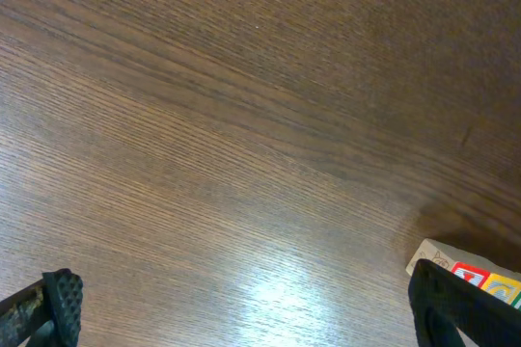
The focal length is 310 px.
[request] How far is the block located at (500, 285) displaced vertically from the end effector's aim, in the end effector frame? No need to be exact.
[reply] 89 mm down
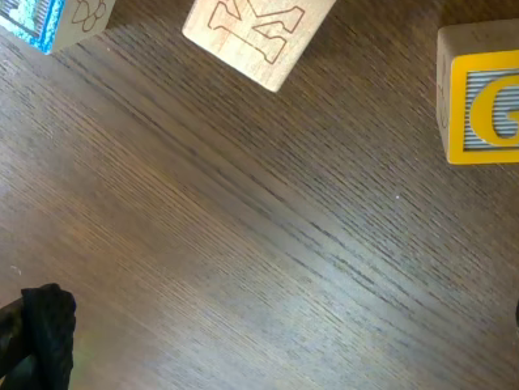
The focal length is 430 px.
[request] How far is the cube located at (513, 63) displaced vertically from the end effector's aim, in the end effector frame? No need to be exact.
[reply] 48 mm up
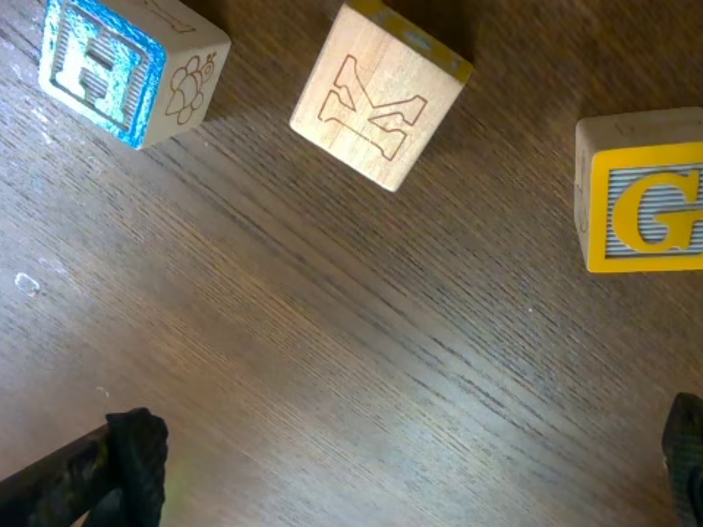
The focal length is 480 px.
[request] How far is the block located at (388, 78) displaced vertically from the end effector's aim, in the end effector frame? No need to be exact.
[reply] 63 mm up
